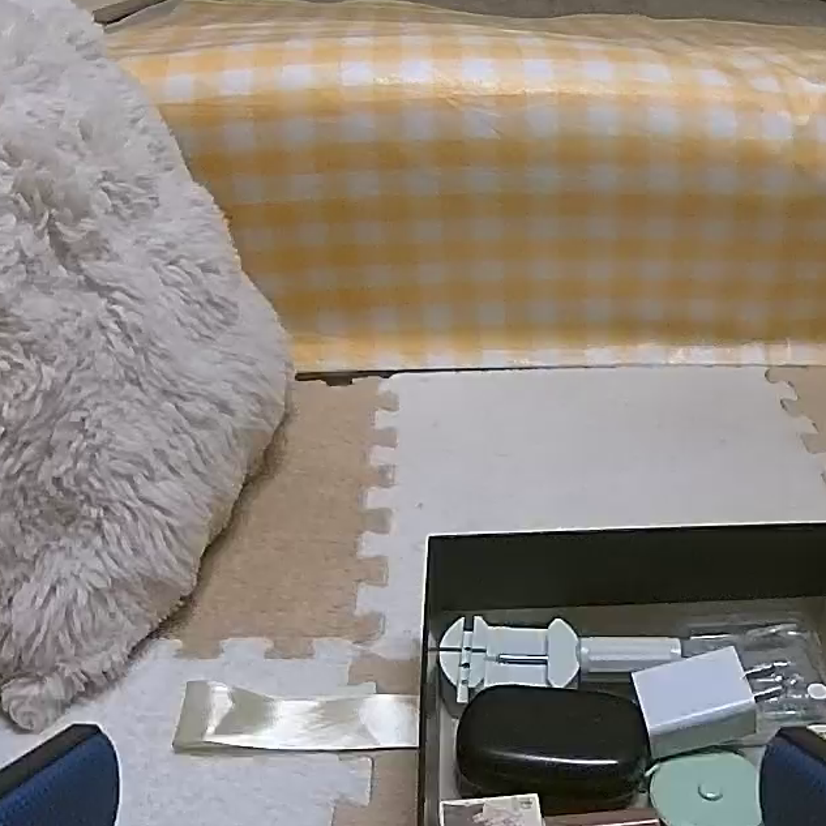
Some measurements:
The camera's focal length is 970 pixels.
- One statement says the black case seen at (547, 736) is right of the image centre; another says it is left. Which should be accepted, the first or the second?
= the first
- If this photo were mirrored side-to-side, on which side of centre would the white charger be: left or right?
= left
